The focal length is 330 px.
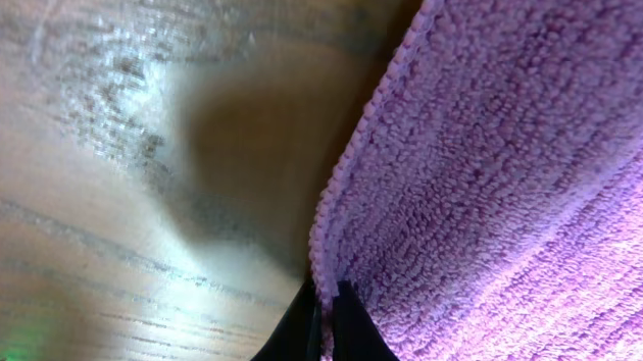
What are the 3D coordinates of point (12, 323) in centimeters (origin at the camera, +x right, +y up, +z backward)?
(-8.1, -3.8, -8.7)

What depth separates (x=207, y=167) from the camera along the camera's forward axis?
0.072 metres

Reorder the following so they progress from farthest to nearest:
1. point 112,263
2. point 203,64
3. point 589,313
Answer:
point 589,313
point 112,263
point 203,64

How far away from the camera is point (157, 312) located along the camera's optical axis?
0.092 meters

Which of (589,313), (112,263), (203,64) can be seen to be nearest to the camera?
(203,64)

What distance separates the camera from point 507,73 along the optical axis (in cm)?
6.9

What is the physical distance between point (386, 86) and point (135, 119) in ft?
0.164

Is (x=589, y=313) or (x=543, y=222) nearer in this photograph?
(x=543, y=222)

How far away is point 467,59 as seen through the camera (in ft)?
0.217

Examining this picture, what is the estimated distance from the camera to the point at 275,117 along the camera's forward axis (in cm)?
6.9

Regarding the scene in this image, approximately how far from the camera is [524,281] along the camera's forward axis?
0.334ft

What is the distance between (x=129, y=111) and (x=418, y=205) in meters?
0.067

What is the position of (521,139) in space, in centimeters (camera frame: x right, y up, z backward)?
(4.7, 1.0, -7.7)

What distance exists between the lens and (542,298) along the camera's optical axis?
108 mm

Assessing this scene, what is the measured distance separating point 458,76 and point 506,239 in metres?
0.050

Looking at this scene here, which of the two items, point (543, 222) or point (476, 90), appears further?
point (543, 222)

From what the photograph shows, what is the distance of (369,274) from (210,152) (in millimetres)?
54

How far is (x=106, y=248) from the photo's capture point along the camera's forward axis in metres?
0.079

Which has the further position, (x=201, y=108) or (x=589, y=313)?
(x=589, y=313)

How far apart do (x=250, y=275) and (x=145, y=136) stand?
4.5cm

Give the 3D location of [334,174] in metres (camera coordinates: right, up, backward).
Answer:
(0.003, 0.001, -0.075)

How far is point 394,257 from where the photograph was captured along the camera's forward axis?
90 millimetres

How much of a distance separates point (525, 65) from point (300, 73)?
1.87 inches
